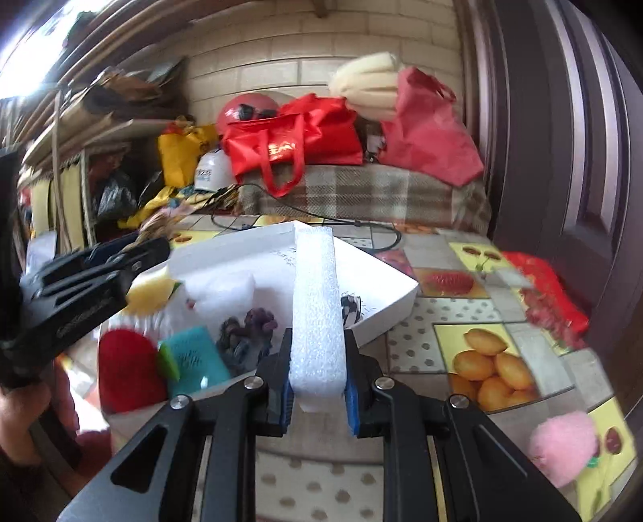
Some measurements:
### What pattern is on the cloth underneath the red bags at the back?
Plaid

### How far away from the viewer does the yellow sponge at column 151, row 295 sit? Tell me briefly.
That's 195 millimeters.

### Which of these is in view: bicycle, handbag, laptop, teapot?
Handbag

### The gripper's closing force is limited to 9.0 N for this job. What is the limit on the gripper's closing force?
The gripper's closing force is limited to 9.0 N.

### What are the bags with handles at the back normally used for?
They are normally used for carrying things.

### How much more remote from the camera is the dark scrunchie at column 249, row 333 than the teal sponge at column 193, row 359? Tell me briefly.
Roughly 39 millimeters farther from the camera.

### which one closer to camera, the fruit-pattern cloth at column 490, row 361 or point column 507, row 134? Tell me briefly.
The fruit-pattern cloth at column 490, row 361 is nearer the lens.

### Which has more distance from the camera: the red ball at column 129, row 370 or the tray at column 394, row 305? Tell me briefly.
I'd go with the tray.

